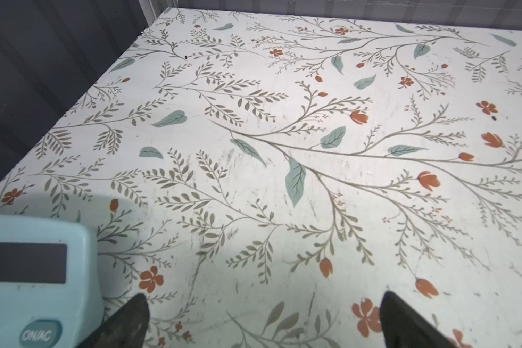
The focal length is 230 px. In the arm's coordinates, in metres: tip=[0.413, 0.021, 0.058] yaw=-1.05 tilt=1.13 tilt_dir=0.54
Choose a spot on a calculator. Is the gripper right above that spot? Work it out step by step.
Calculator: at (1, 307)
Spot straight below the gripper: (264, 324)
Gap right in the image ≈ -0.127 m
Gap up in the image ≈ 0.005 m
Image right, in the arm's axes = (cos(yaw), sin(yaw)) = (cos(-1.05), sin(-1.05)) = (0.498, -0.867)
Image up, in the arm's axes = (-sin(yaw), cos(yaw)) = (0.867, 0.498)
Move = gap right × image right + gap up × image up = -0.127 × (0.498, -0.867) + 0.005 × (0.867, 0.498) = (-0.059, 0.113) m
New position = tip + move = (0.413, 0.021) + (-0.059, 0.113) = (0.354, 0.134) m
Distance to move = √((-0.059)² + 0.113²) = 0.127 m
Lined up (within 0.02 m)? 0.127 ≥ 0.02, so no
